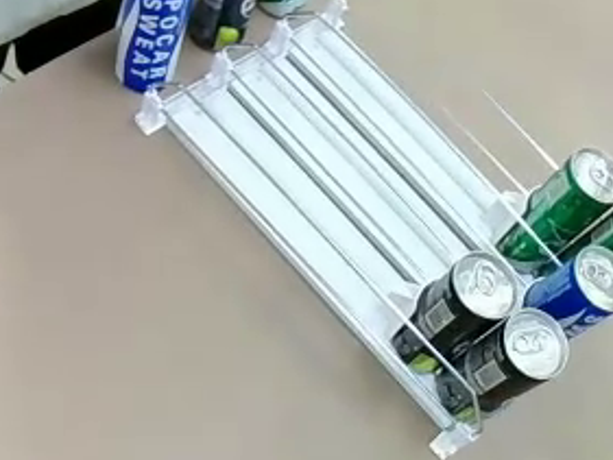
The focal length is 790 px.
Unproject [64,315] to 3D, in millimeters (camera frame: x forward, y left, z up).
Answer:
(573, 183, -60)

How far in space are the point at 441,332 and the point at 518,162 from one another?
283 millimetres

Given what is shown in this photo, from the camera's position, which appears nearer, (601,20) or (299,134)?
(299,134)

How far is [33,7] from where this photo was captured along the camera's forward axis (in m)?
0.77

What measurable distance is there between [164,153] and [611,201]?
369 mm

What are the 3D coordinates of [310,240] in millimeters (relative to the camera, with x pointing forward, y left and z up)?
(655, -3, -9)

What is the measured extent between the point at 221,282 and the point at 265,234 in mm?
59

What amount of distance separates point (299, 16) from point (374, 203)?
0.22 m

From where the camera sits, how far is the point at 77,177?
0.63 metres

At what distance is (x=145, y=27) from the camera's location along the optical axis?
611mm

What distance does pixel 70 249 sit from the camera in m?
0.60

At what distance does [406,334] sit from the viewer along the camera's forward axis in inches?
23.81

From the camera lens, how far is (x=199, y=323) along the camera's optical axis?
1.966 feet

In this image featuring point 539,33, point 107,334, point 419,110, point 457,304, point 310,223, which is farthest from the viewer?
point 539,33

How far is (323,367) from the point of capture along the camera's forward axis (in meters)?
0.61

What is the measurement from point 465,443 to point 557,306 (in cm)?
13.4

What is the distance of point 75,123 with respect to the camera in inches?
25.68

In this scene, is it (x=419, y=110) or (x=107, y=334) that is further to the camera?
(x=419, y=110)

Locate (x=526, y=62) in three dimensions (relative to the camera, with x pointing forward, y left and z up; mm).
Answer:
(847, -242, 193)

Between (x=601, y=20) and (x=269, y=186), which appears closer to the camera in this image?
(x=269, y=186)

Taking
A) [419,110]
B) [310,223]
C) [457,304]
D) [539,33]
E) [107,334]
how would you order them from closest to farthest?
[457,304] → [107,334] → [310,223] → [419,110] → [539,33]

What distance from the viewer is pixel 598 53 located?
0.90 m

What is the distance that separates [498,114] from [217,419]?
0.44m
